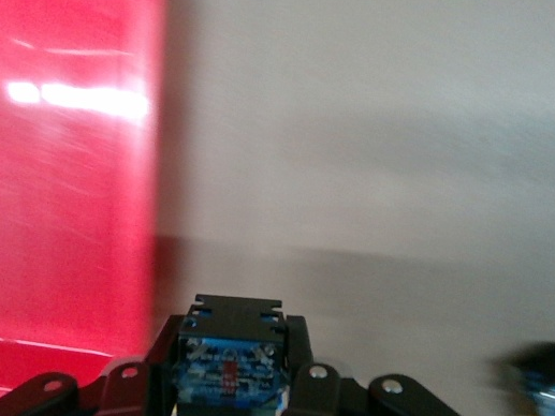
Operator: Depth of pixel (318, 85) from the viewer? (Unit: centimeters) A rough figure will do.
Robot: Approximately 22 cm.
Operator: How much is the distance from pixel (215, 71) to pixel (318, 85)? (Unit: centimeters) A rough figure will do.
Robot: Roughly 5 cm.
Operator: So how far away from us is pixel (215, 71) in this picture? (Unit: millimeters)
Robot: That's 218 mm.
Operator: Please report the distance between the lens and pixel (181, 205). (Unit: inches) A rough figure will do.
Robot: Estimated at 9 in.
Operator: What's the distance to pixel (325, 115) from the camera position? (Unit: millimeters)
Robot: Roughly 220 mm.
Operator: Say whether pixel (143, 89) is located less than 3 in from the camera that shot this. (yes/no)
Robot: No
